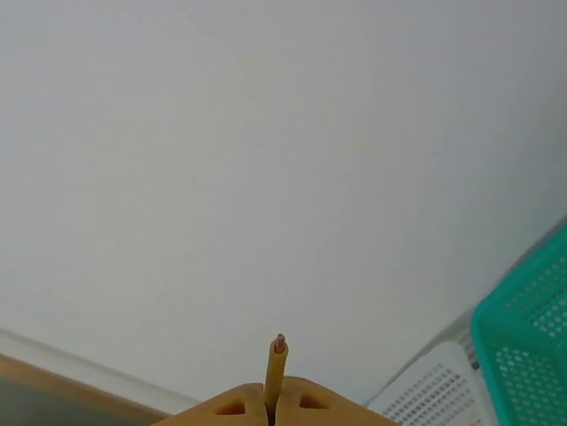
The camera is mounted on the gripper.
How far back from the lens is the surface at (534,217)? about 63.0 cm
Estimate the distance that separates the surface at (460,182) and the surface at (209,43). about 34.2 cm
Checking: how far is the surface at (197,315) from the surface at (534,217)? about 49.4 cm
How far from the camera would you say the surface at (149,243) is? about 66.6 cm
Which is further off, the surface at (70,4) or the surface at (197,315)? the surface at (197,315)
What's the distance to the surface at (313,6) from the camera position? about 50.4 cm
Give the depth of the surface at (209,43) relative to the camera. about 52.4 cm
